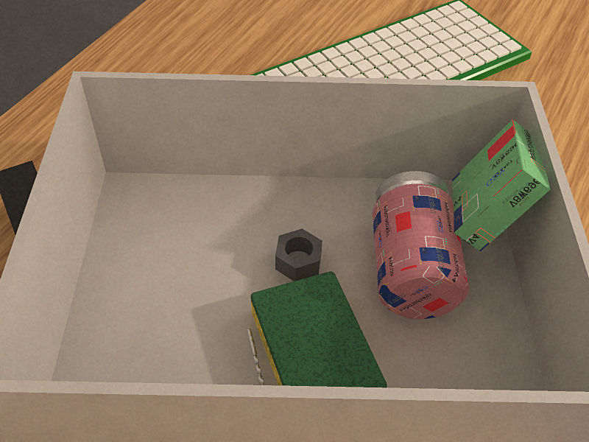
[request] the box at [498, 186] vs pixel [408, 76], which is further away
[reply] pixel [408, 76]
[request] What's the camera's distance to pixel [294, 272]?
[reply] 59.3 cm
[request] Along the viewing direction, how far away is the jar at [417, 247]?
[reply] 54.1 cm
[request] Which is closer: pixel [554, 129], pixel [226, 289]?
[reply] pixel [226, 289]
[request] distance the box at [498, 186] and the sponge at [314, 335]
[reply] 18.4 cm
